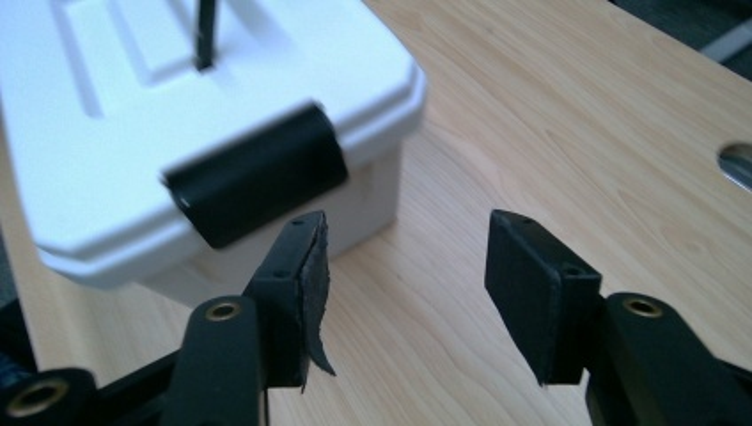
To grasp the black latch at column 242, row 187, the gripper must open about 3.5 centimeters.
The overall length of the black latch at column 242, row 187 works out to 6.6 centimeters.
